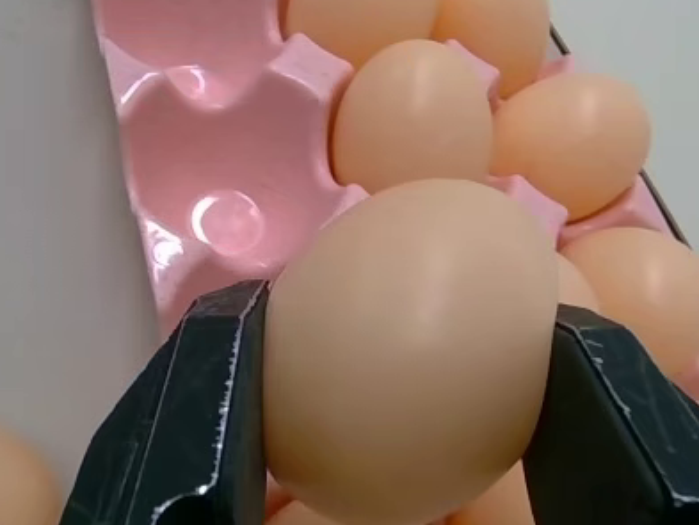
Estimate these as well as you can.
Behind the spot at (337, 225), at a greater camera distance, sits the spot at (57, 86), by 10 cm.
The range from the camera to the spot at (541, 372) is 8 cm.
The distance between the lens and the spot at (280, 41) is 19 cm.
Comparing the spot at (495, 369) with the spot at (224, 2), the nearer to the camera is the spot at (495, 369).
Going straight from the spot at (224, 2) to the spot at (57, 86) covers 5 cm.
